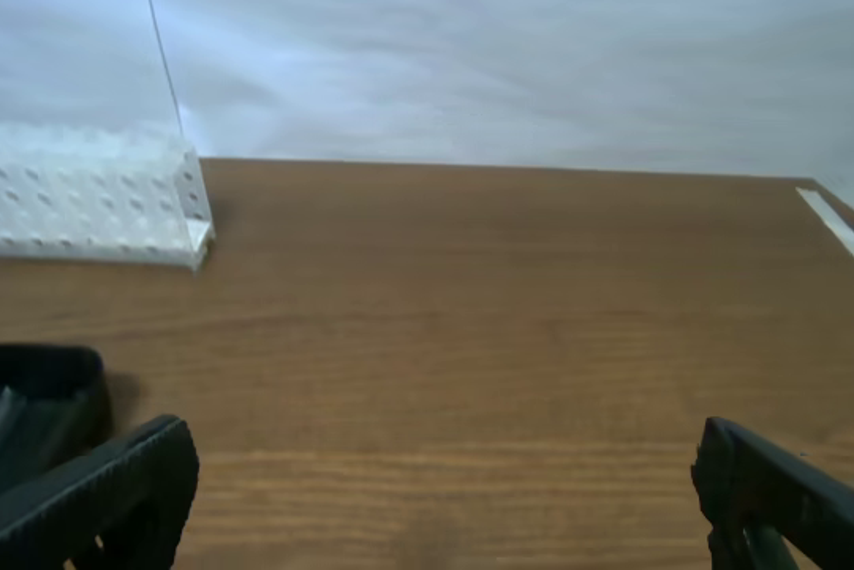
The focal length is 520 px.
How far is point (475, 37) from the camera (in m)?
0.524
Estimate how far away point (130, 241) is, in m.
0.421
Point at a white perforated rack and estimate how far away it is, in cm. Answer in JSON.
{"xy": [60, 192], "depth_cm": 39.0}
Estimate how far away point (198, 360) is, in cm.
35.0
